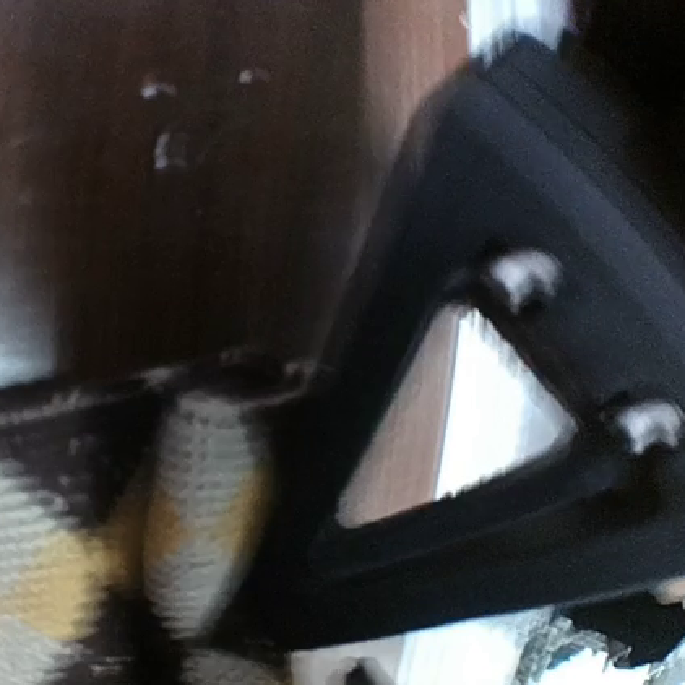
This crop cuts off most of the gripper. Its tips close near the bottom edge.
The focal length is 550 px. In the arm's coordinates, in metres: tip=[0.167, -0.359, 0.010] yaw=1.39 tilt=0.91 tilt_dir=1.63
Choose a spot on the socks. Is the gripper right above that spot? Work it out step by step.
Socks: at (202, 513)
Going straight down, the gripper lands at: (225, 654)
Offset right in the image ≈ -0.019 m
Offset up in the image ≈ 0.044 m
Image right, in the arm's axes = (cos(yaw), sin(yaw)) = (cos(1.39), sin(1.39)) = (0.180, 0.984)
Image up, in the arm's axes = (-sin(yaw), cos(yaw)) = (-0.984, 0.180)
Move = offset right * image right + offset up * image up = -0.019 * (0.180, 0.984) + 0.044 * (-0.984, 0.180) = (-0.047, -0.011) m
Goal = tip + move = (0.167, -0.359) + (-0.047, -0.011) = (0.120, -0.370) m
Length of the move = sqrt((-0.047)^2 + (-0.011)^2) = 0.048 m
Lined up (within 0.02 m)? 0.048 >= 0.02, so no
